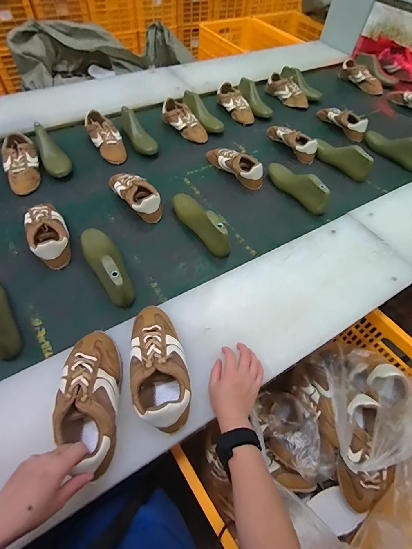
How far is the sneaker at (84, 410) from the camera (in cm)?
48.0
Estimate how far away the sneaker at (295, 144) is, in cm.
107.6
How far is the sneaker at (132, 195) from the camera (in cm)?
84.8
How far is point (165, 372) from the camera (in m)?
0.49
